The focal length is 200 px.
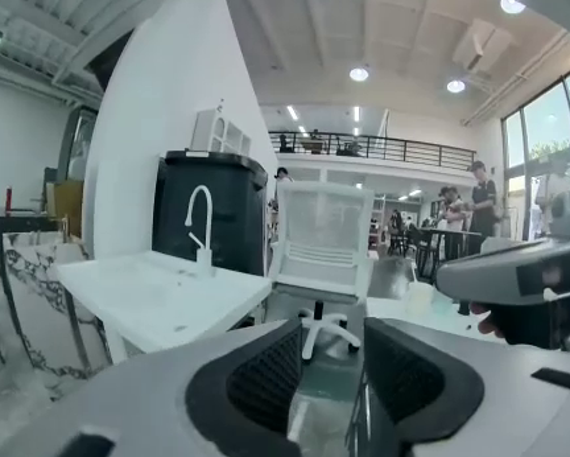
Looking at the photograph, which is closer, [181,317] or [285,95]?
[181,317]

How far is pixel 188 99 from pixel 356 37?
5.014 metres

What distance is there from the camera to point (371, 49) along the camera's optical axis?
393.5 centimetres

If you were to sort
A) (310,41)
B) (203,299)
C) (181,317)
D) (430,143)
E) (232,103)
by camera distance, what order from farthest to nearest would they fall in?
(430,143) > (310,41) > (232,103) > (203,299) > (181,317)

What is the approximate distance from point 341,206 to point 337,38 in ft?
19.844

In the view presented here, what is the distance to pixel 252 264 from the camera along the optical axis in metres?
1.136

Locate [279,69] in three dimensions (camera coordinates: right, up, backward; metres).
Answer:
(-0.409, 4.949, -5.298)

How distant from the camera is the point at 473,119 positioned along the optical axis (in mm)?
3986

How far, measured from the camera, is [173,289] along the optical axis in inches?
24.22

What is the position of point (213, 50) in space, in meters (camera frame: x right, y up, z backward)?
(-1.048, 2.232, -2.049)

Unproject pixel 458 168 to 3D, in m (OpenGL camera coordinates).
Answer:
(5.318, 1.893, -4.557)

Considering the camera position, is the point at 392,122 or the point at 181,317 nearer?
the point at 181,317

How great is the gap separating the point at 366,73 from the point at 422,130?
256.5cm

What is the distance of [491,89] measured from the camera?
8.983 feet

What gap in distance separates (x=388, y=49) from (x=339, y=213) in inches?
241.84

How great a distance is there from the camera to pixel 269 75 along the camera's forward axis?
5.451m

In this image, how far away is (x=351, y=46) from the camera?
4095 millimetres

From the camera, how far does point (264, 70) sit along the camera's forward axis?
5.437m

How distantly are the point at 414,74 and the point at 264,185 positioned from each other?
6199mm

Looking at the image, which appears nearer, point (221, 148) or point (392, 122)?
point (221, 148)

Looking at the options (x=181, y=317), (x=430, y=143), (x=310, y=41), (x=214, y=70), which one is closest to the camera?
(x=181, y=317)

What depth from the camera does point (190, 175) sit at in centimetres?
103.3

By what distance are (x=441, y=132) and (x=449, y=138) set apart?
0.318 metres
